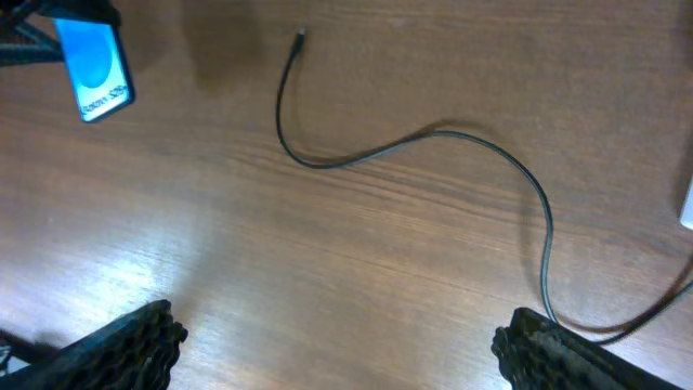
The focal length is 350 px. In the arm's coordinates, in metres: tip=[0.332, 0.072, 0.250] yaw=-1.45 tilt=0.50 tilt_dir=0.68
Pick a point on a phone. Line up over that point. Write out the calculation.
Phone: pixel (90, 39)
Going straight down, the gripper lands at: (419, 228)
Offset right in the picture ≈ -0.295 m
Offset up in the picture ≈ 0.178 m
Picture right, in the arm's axes = (cos(yaw), sin(yaw)) = (cos(-1.45), sin(-1.45)) = (0.121, -0.993)
Picture up, in the arm's axes = (-sin(yaw), cos(yaw)) = (0.993, 0.121)
Move = offset right × picture right + offset up × picture up = -0.295 × (0.121, -0.993) + 0.178 × (0.993, 0.121) = (0.141, 0.314) m
Goal = tip + move = (0.332, 0.072) + (0.141, 0.314) = (0.473, 0.386) m
Length of the move = √(0.141² + 0.314²) = 0.344 m
Already lined up (within 0.02 m)? 0.344 ≥ 0.02, so no
